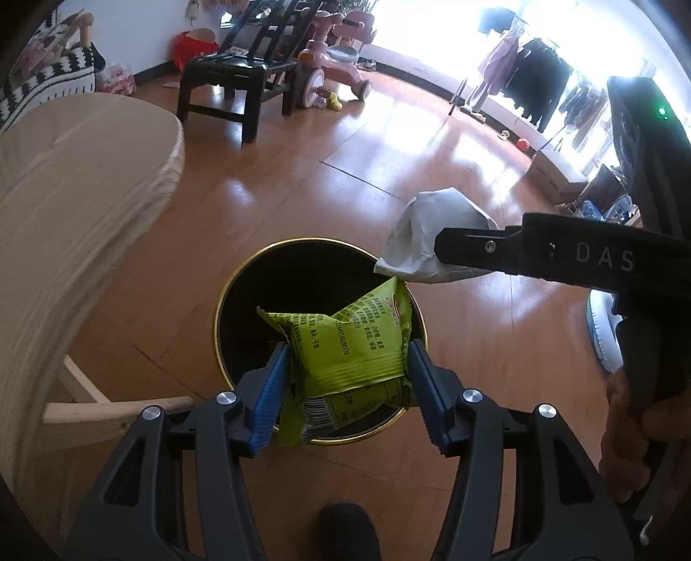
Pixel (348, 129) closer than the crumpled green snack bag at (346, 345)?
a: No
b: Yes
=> a
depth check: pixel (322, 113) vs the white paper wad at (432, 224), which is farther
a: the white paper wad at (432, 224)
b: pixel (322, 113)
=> b
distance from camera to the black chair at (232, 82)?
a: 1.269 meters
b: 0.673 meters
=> b
